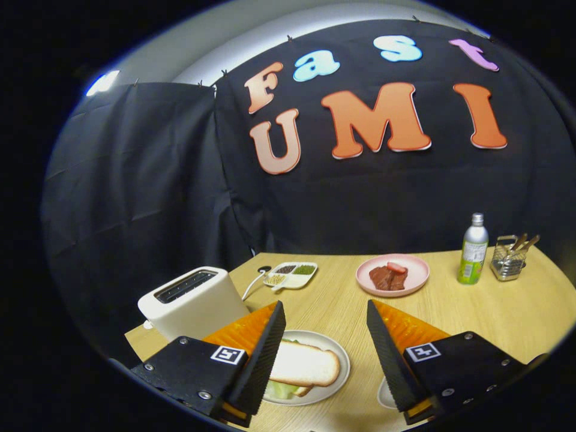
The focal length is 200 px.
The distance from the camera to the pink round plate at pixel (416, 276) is 42 centimetres.
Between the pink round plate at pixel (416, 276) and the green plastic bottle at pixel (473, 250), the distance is 19 centimetres.
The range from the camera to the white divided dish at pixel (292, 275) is 61 centimetres.
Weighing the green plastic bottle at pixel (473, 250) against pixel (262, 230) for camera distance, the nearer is the green plastic bottle at pixel (473, 250).
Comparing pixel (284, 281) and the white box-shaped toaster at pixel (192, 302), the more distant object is pixel (284, 281).
